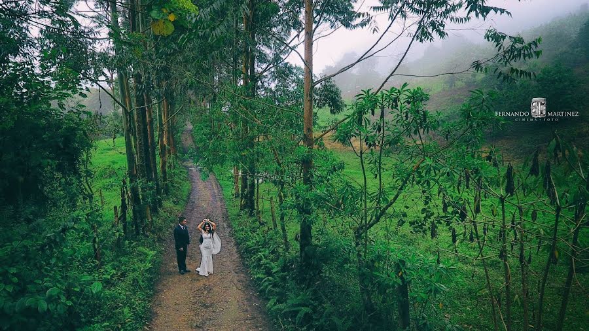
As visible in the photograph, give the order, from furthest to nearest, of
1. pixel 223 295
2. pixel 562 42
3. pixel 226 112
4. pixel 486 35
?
pixel 562 42
pixel 226 112
pixel 223 295
pixel 486 35

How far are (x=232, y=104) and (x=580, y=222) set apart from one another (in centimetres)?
771

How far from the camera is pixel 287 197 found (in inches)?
314

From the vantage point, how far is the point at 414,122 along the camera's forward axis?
5.04 m

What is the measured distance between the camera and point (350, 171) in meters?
26.3

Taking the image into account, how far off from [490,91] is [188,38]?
5687mm

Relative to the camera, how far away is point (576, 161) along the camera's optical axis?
321 centimetres

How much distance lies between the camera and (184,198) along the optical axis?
58.9 ft

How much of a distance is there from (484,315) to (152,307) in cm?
777

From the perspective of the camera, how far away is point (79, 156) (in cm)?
645

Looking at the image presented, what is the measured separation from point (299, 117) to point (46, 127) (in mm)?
5778

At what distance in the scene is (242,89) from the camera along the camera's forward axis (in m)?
8.77

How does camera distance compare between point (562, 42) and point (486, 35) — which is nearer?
point (486, 35)

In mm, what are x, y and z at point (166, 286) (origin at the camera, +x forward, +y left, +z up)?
(8078, 3360, -3188)

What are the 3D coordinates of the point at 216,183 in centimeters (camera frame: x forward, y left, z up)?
(2378, 599, -139)

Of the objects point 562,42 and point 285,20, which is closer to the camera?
point 285,20

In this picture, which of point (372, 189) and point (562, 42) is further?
point (562, 42)

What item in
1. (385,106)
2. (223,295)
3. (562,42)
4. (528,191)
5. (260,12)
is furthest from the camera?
(562,42)

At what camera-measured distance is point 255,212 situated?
14.0m

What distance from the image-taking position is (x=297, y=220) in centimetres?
608

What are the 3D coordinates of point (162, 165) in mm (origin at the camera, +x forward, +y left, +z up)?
(16344, 7006, 17)

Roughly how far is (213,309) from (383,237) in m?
6.09

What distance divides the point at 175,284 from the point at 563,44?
172 feet
